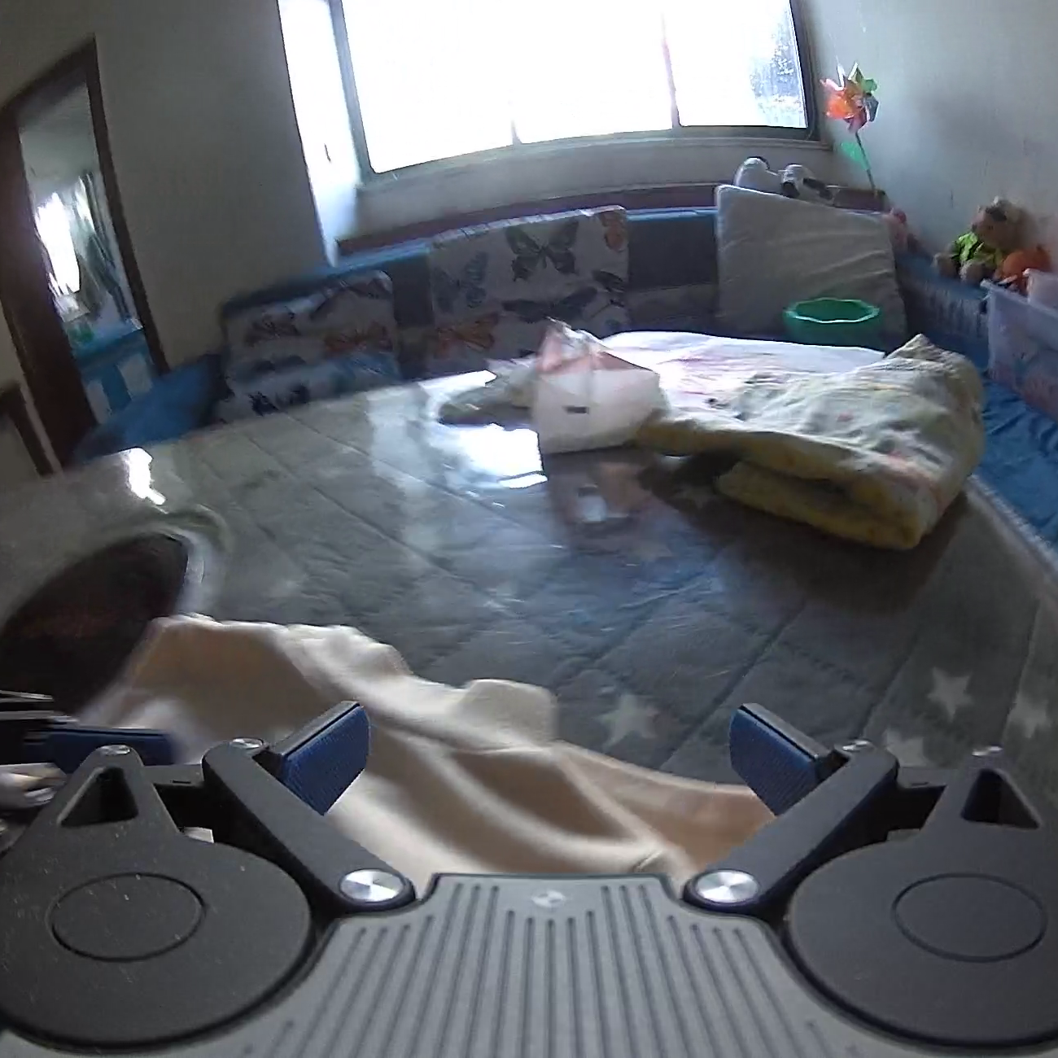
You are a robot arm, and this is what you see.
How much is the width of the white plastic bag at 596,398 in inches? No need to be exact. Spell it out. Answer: three inches
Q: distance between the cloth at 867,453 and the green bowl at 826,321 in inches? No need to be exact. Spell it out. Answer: fifty-one inches
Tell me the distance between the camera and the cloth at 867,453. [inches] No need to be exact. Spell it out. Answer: ten inches
